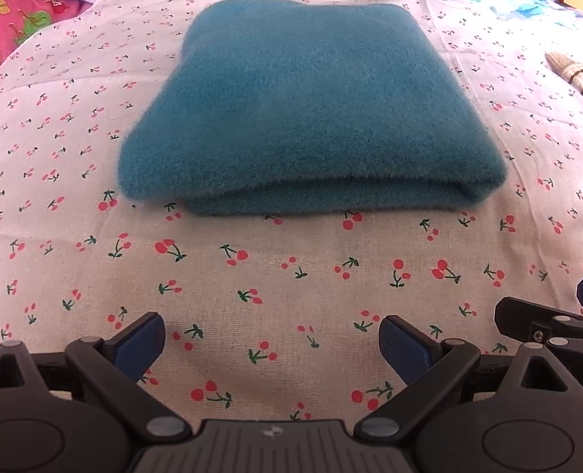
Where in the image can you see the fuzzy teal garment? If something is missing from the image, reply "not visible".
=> (x=303, y=104)
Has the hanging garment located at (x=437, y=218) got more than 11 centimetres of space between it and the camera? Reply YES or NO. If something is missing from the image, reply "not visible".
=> not visible
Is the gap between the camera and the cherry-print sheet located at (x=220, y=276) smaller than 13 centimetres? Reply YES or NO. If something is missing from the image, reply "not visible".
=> NO
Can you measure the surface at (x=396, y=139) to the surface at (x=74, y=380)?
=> approx. 17.3 centimetres
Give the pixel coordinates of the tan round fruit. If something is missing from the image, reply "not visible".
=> not visible
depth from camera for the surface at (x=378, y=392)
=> approx. 15.1 centimetres
